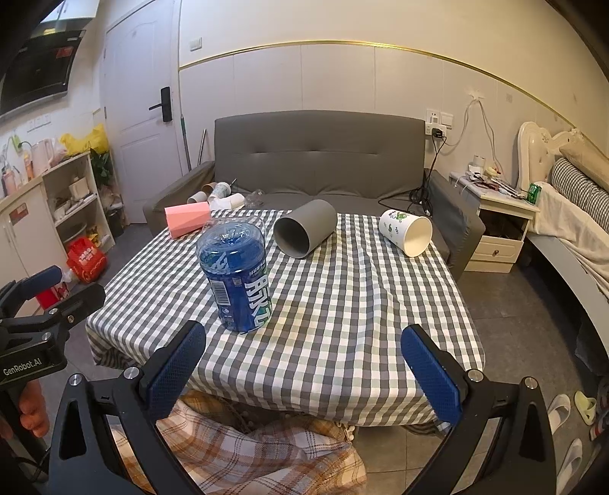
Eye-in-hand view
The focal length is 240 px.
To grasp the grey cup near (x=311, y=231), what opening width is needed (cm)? approx. 7 centimeters
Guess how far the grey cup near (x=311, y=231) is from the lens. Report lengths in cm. approx. 35 centimeters
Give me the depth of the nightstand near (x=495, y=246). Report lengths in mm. approx. 980 millimeters
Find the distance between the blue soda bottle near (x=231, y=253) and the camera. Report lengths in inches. approx. 8 inches
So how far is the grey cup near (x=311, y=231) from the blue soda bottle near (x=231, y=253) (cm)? approx. 17 centimeters
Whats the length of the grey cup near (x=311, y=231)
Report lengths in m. approx. 0.11 meters
